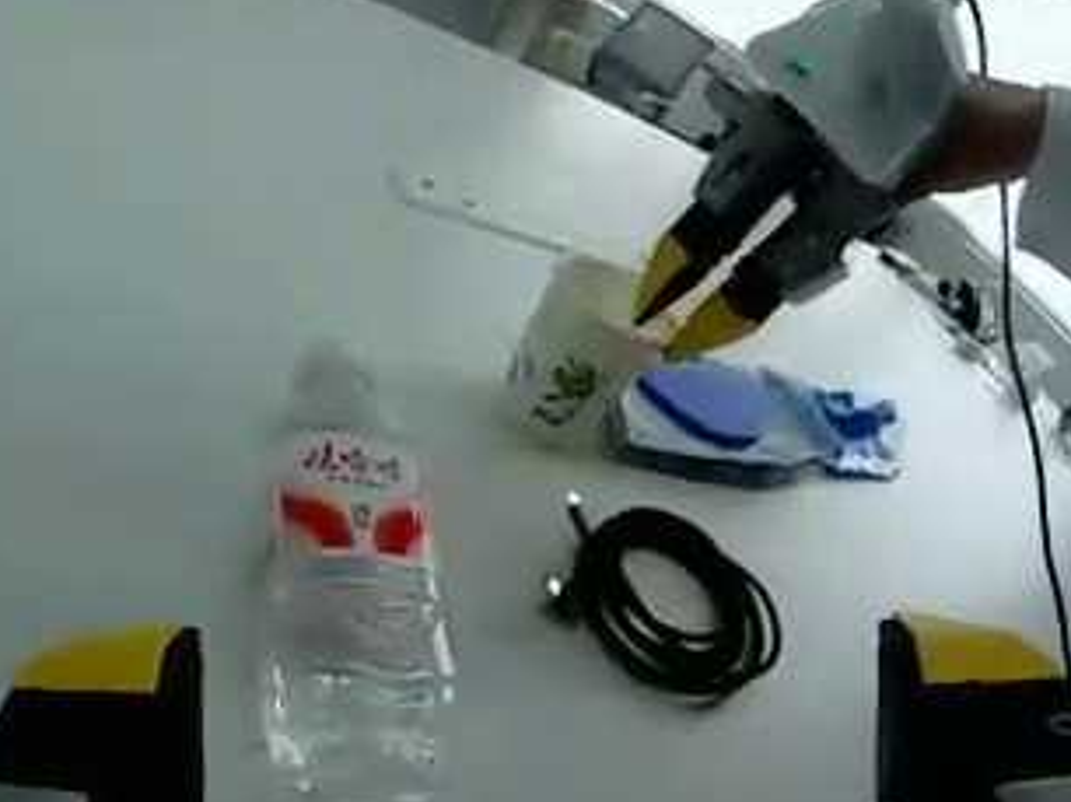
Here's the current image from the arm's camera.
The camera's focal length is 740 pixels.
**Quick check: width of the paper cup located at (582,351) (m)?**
0.06 m

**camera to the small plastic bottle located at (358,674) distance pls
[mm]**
181 mm

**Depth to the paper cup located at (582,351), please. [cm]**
35 cm

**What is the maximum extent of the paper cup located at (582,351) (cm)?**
10 cm

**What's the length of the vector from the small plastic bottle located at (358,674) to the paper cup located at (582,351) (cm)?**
20 cm

